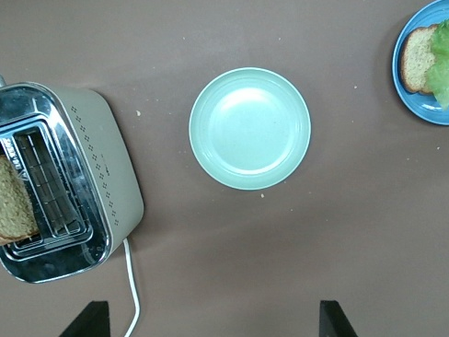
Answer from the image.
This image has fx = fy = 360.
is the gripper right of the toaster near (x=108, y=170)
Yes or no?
yes
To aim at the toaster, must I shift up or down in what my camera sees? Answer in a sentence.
To line up on the toaster, the camera view shows the gripper should go up.
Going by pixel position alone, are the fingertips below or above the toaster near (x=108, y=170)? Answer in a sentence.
The fingertips appear below the toaster near (x=108, y=170) in the picture.
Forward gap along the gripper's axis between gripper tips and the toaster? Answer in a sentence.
The gripper's remaining advance to be level with the toaster is 0.34 meters.
